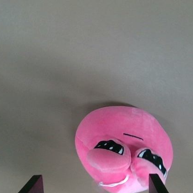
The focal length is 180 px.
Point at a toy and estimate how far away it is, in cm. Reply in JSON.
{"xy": [122, 148], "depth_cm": 24.7}
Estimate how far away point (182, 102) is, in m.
0.383
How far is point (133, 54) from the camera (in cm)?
36.9
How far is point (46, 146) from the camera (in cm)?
42.6
